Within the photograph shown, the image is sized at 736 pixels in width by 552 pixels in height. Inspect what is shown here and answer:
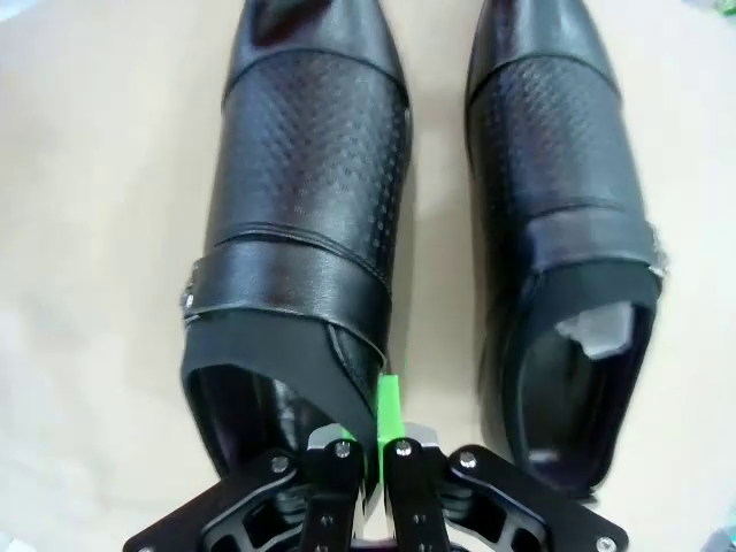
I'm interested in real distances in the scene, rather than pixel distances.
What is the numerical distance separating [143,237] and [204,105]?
87 millimetres

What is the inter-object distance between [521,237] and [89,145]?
0.827 feet

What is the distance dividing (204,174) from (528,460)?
8.71 inches

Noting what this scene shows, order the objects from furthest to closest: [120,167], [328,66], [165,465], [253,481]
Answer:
1. [165,465]
2. [120,167]
3. [328,66]
4. [253,481]

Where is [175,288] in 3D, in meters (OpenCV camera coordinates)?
(-0.117, 0.002, 0.235)

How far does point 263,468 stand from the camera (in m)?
0.093

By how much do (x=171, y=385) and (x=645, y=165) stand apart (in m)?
0.332

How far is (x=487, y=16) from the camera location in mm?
165

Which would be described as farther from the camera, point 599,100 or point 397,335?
point 397,335

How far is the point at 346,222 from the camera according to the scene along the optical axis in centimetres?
12.8

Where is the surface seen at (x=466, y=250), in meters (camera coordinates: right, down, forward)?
(0.053, -0.019, 0.222)

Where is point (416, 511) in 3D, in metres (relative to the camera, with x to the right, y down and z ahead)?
(0.010, 0.048, 0.079)

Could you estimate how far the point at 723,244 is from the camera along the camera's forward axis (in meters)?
0.213

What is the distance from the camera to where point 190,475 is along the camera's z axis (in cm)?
27.4

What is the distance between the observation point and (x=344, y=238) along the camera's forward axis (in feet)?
0.413

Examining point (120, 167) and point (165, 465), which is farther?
point (165, 465)

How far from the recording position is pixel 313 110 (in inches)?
5.26

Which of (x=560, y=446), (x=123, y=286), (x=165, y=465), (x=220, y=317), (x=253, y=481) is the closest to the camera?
(x=253, y=481)

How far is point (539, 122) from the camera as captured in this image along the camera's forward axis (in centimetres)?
15.0

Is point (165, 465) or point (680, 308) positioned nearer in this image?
point (680, 308)

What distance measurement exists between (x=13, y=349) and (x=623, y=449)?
49.5 centimetres

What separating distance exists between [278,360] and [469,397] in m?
0.168

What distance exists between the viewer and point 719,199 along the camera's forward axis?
0.205 meters
